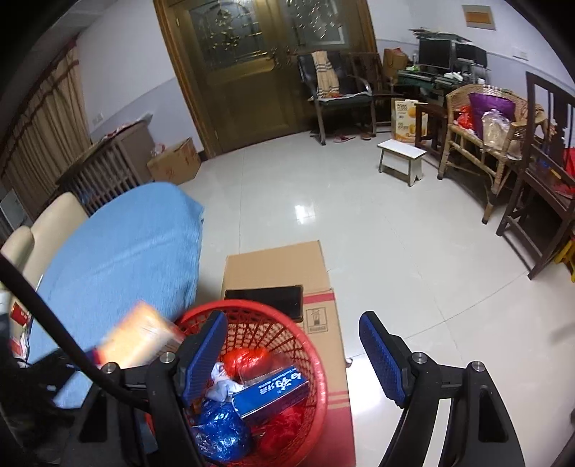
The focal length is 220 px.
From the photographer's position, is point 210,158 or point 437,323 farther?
point 210,158

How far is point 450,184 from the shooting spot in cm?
121.8

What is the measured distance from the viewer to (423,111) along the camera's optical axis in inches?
45.87

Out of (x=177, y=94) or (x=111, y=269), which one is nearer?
(x=111, y=269)

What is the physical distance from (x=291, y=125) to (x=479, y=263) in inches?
92.31

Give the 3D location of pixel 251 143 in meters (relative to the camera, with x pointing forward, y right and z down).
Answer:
(2.383, -0.473, -1.306)

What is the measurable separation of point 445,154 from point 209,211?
175.0 cm

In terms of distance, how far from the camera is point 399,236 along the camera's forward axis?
1.026 meters

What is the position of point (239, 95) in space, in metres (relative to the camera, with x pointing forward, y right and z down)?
(1.923, -0.565, -1.735)

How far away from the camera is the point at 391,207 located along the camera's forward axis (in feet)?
3.869

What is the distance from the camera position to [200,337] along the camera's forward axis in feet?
0.279

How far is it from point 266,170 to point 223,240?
84.8 centimetres

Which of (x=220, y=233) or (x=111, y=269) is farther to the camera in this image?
(x=220, y=233)

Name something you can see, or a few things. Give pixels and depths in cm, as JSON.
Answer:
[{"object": "flat cardboard sheet", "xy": [280, 266], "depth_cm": 47.4}, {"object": "blue bag", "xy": [219, 431], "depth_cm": 19.8}, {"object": "white stool", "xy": [401, 158], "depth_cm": 122.3}, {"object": "blue box", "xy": [273, 390], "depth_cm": 22.2}, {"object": "dark slab", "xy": [266, 298], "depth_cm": 42.6}, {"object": "red bag", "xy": [248, 359], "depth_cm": 30.7}]

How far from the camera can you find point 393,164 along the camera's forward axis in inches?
51.47

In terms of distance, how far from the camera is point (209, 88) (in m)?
1.792

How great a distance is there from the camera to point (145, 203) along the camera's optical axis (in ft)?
1.583

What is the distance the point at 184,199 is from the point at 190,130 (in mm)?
2290
